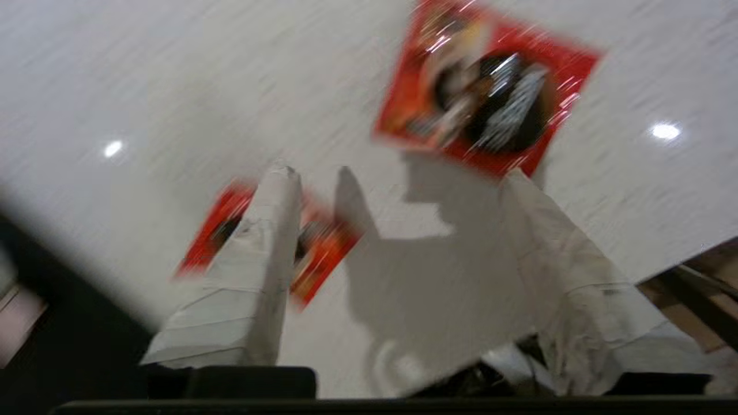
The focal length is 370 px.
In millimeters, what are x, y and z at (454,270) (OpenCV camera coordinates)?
(42, 32, 195)

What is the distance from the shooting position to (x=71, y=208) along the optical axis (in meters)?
0.200

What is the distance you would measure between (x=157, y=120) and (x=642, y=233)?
240mm

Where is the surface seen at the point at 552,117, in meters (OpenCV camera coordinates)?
(0.075, -0.038, 0.156)

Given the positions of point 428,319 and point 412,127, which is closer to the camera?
point 412,127

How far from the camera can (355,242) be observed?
0.194 meters

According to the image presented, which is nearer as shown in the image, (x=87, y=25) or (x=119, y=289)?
(x=87, y=25)

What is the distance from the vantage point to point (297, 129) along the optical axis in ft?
0.568

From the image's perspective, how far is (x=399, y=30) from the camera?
153 millimetres

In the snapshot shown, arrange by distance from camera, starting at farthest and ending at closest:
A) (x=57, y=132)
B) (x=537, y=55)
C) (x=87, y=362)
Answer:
(x=87, y=362)
(x=57, y=132)
(x=537, y=55)

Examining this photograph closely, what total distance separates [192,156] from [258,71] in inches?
2.15

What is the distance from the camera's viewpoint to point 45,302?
0.227m

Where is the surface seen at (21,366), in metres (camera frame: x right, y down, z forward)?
(-0.238, 0.106, 0.248)

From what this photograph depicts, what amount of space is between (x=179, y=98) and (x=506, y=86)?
0.146 metres

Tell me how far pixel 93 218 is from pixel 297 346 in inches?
5.31

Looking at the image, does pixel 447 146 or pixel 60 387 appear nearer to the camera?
pixel 447 146

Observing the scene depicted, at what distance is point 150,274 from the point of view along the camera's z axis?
213 millimetres

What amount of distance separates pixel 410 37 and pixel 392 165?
0.183 feet

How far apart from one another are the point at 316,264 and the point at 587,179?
138 mm

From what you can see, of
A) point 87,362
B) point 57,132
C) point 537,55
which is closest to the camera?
point 537,55

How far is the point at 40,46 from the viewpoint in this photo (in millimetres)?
168

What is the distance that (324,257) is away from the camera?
0.638 feet

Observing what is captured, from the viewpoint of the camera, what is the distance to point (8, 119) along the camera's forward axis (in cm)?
18.3
